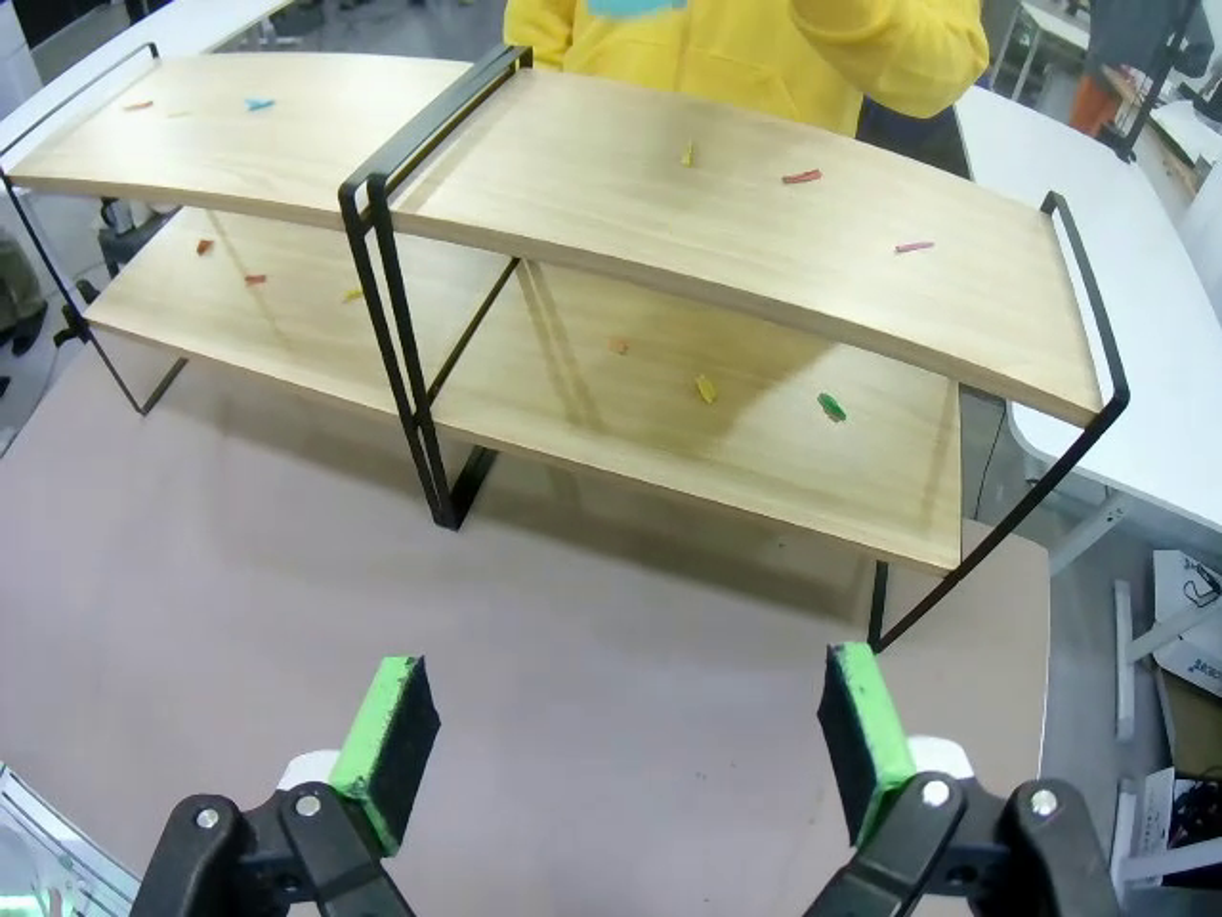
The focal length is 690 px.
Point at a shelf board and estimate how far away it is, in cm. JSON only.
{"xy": [541, 386], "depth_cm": 48.2}
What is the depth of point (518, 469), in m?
0.65
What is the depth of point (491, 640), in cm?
56.2
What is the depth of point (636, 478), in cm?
44.7
